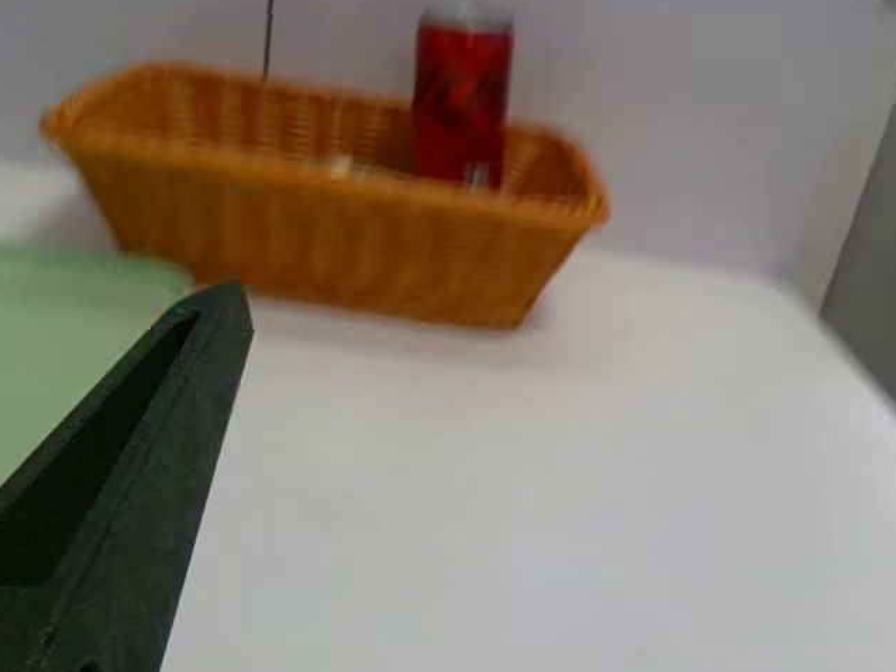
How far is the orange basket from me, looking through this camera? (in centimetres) 47.9 cm from the camera.
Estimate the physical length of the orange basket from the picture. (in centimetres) I'd put the orange basket at 25.3 cm.
